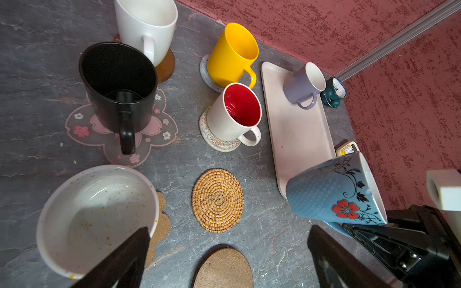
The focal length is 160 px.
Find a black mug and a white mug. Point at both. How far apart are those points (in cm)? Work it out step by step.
Black mug: pixel (117, 72), depth ≈ 23.9 cm
White mug: pixel (140, 26), depth ≈ 21.8 cm
Offset across the image ≈ 6.7 cm
Depth offset = 23.9 - 21.8 = 2.1 cm
Distance = √(offset across the image² + depth offset²) = √(6.7² + 2.1²) = 7.0 cm
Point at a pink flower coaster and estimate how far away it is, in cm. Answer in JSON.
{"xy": [87, 131], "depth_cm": 24.3}
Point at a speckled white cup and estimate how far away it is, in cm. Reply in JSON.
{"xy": [104, 203], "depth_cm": 22.2}
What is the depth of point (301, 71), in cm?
45.3
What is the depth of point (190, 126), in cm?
32.8
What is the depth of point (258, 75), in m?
0.484
